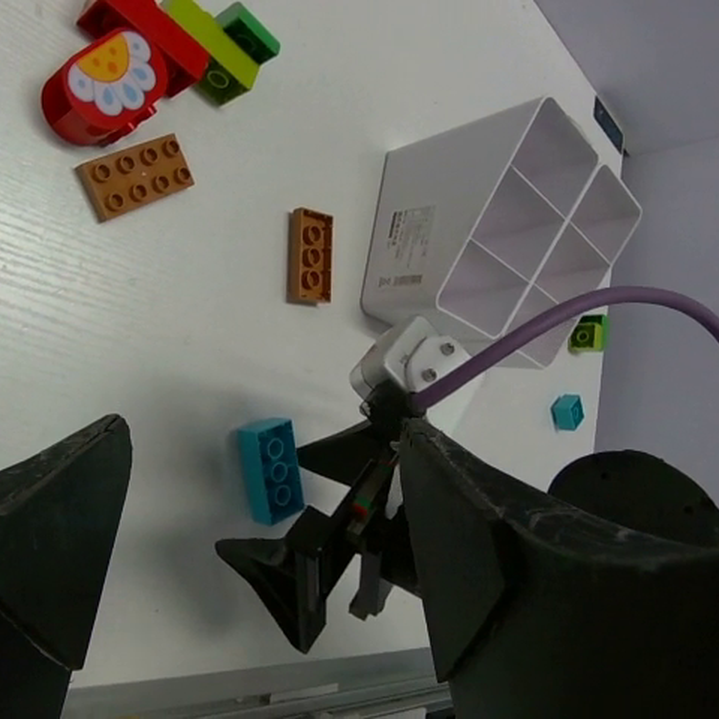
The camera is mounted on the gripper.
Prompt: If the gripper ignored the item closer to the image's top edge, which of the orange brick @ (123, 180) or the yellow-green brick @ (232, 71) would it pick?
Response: The orange brick

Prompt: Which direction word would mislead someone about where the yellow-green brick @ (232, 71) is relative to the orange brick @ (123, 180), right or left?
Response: Left

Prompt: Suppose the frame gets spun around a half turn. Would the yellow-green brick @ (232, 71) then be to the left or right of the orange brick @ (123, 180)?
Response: Left

